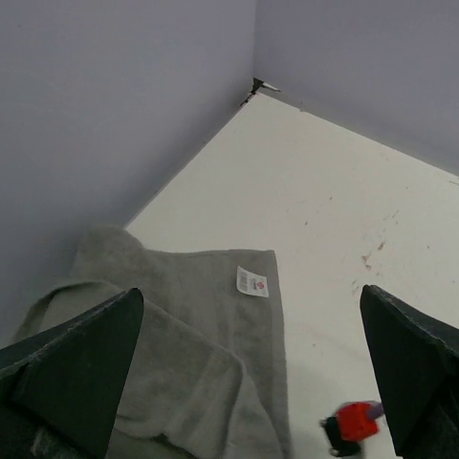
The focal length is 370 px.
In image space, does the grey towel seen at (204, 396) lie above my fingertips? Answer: No.
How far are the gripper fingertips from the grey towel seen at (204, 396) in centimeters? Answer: 26.8 cm.
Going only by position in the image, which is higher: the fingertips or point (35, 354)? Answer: The fingertips.
